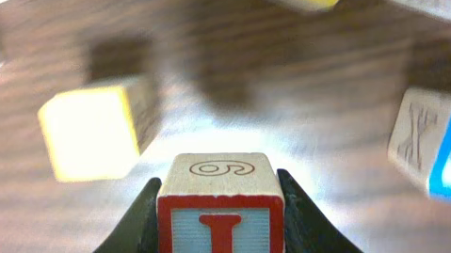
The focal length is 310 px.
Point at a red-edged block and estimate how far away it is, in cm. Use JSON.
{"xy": [219, 202], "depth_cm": 7.3}
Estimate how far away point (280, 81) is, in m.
0.131
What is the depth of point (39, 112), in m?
0.148
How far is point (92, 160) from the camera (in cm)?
11.5
